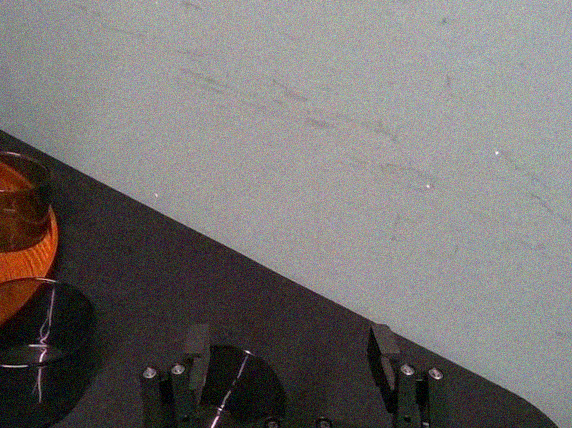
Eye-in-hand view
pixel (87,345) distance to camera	21.0 cm
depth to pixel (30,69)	45.4 cm
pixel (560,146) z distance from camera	33.6 cm
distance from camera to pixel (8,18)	44.1 cm
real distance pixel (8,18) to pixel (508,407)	67.3 cm
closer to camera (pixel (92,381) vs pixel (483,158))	pixel (92,381)
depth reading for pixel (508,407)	38.4 cm
